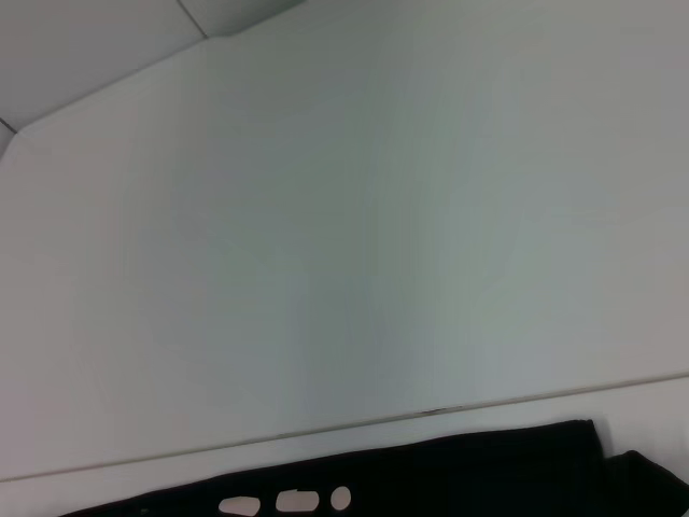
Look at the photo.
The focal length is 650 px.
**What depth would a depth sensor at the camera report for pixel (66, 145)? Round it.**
95cm

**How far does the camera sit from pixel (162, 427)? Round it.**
52cm

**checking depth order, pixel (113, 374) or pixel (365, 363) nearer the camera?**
pixel (365, 363)

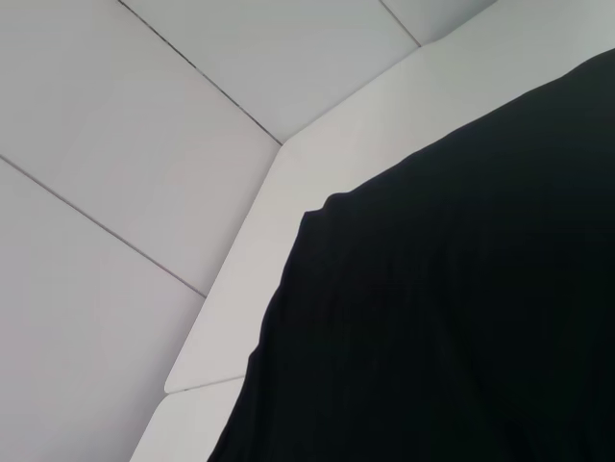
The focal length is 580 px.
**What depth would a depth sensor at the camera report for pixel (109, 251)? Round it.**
99cm

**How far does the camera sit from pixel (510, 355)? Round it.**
43cm

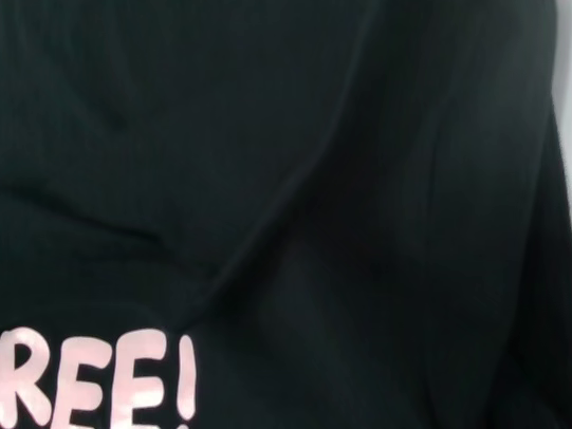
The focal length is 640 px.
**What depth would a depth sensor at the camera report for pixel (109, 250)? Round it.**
40cm

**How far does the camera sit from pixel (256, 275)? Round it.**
37cm

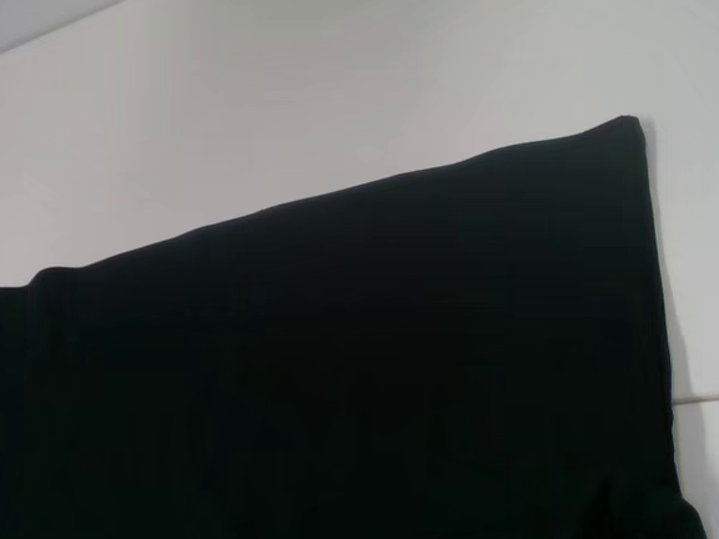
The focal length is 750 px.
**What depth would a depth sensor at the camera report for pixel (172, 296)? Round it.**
55cm

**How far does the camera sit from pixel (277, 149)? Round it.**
60cm

